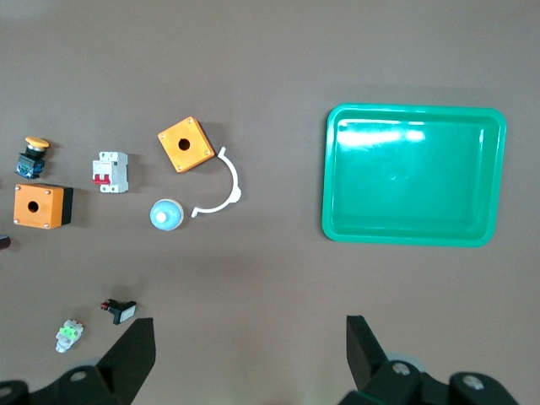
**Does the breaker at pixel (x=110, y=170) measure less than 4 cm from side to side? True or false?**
false

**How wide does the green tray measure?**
32.9 cm

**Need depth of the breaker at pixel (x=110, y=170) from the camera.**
60.1 cm

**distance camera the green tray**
64.0 cm

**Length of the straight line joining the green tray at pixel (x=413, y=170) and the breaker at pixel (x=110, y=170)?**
58.0 cm

